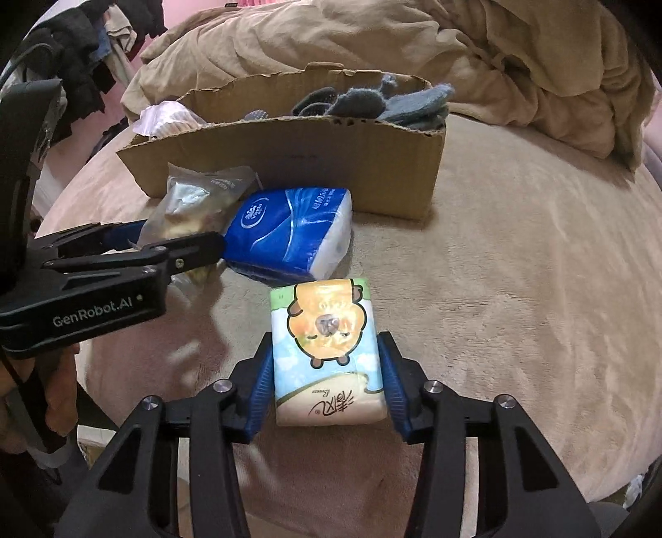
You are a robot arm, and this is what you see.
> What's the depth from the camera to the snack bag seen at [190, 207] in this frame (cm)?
14.2 cm.
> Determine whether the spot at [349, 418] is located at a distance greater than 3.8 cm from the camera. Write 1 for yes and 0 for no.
1
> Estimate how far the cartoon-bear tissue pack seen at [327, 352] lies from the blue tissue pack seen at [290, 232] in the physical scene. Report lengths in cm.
6.7 cm.
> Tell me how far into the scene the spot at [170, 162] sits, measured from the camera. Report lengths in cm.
15.3 cm.
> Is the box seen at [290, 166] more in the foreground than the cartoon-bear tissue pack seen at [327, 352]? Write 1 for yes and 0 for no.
0
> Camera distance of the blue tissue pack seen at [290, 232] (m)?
0.134 m.
